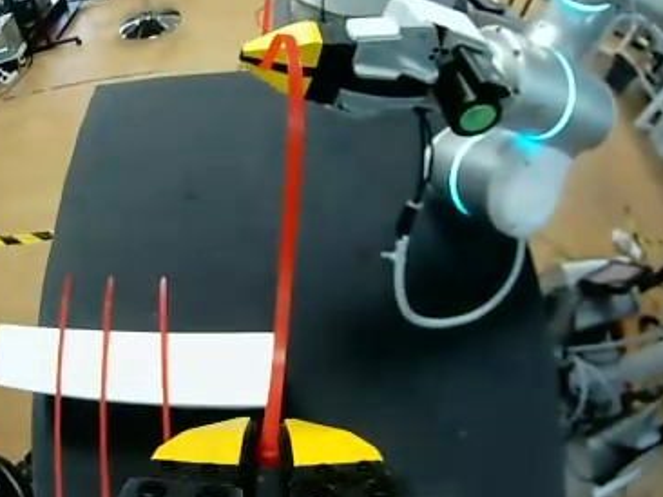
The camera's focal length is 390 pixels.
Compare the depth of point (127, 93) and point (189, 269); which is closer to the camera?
Point (189, 269).

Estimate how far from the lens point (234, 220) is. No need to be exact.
48 cm.

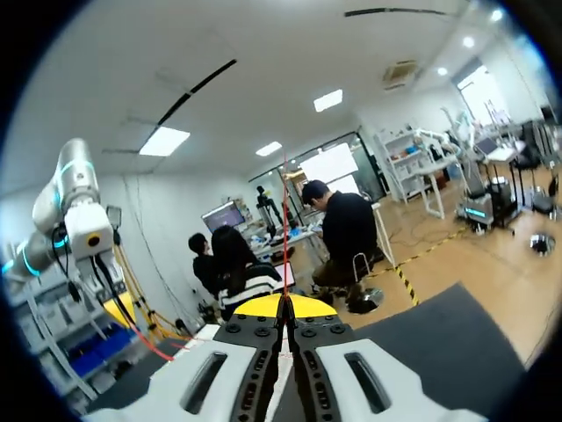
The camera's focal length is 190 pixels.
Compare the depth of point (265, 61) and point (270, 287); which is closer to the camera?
Point (270, 287).

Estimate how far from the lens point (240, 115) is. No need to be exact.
250 cm.

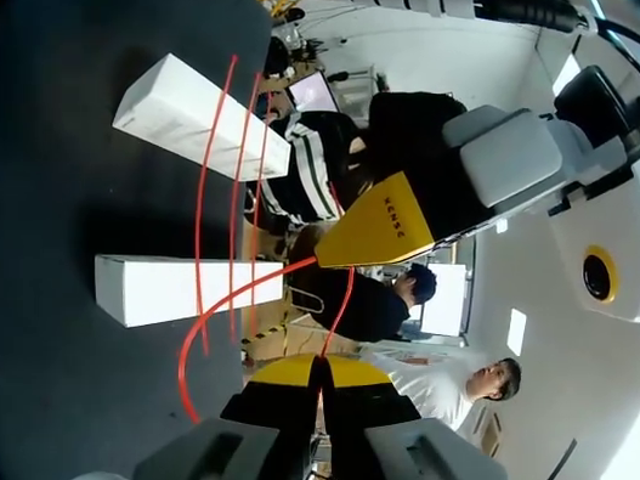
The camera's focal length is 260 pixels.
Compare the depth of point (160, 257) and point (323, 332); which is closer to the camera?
Point (160, 257).

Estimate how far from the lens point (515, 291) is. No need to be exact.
289 cm.

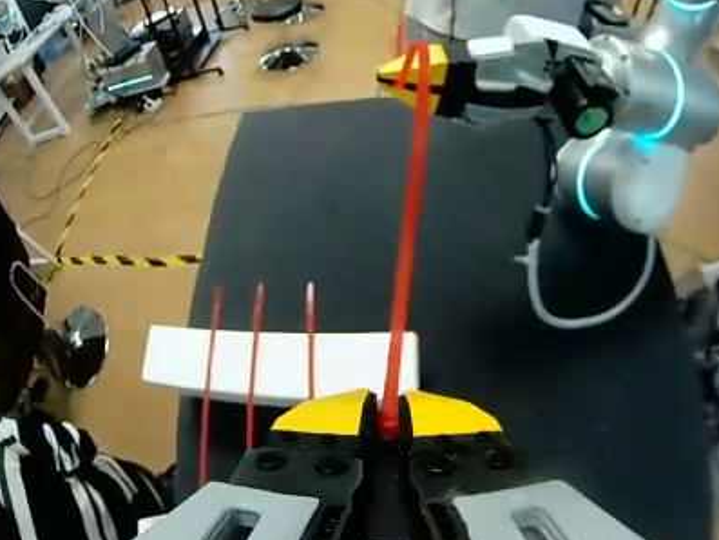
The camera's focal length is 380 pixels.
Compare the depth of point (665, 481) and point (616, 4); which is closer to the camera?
Point (665, 481).

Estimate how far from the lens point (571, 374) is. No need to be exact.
40 cm.

